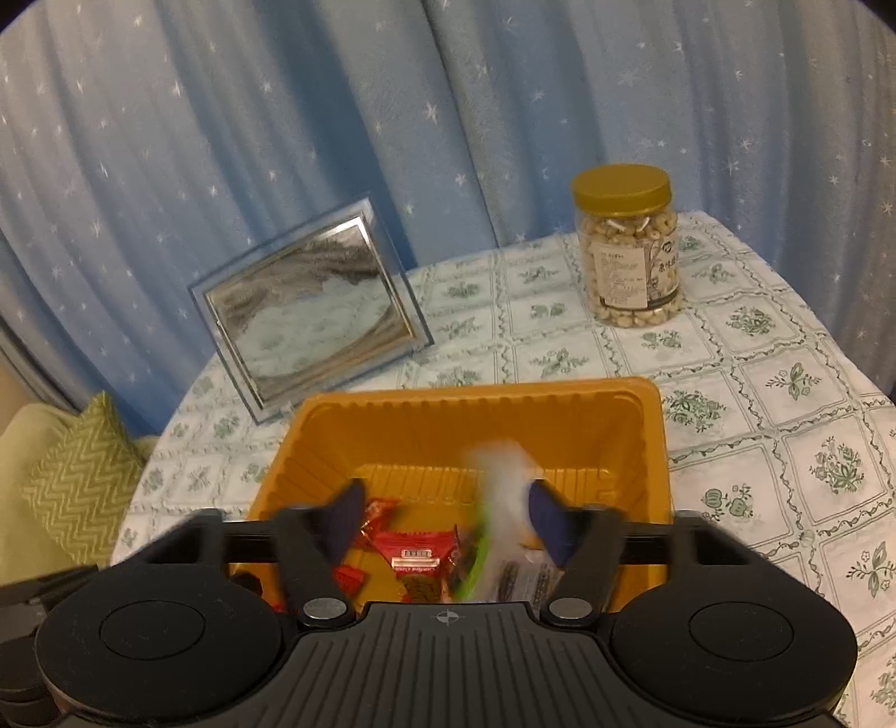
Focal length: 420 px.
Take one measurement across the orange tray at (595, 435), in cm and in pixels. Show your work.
True span ~ 9.9 cm
Edge pixels: (455, 388), (460, 526)
Span in the image = sqrt((460 - 455)**2 + (526 - 388)**2) = 138 px
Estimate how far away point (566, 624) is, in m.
0.05
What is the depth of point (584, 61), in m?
0.42
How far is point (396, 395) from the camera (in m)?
0.30
